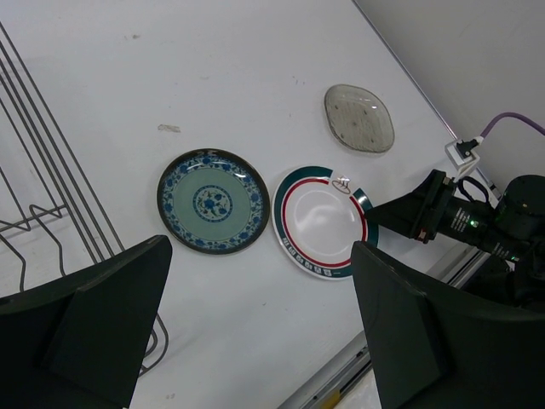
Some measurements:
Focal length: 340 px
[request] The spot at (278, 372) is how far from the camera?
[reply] 40.6 cm
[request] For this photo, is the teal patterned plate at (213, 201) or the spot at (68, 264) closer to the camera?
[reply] the spot at (68, 264)
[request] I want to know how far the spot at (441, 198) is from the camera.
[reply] 44.4 cm
